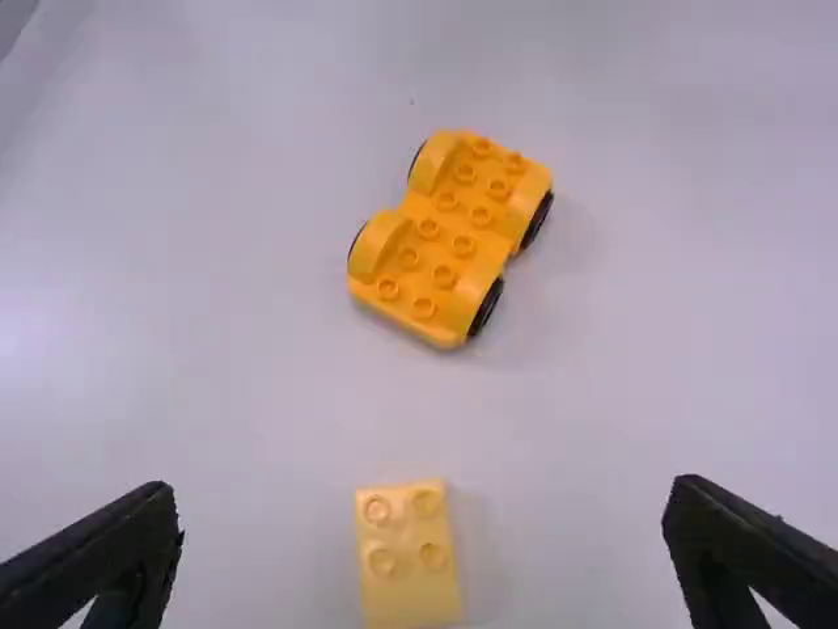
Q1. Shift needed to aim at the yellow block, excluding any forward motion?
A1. Move the gripper 0.5 centimeters to the left and 7.6 centimeters down.

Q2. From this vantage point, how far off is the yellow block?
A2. The yellow block sits about 17.4 centimeters away.

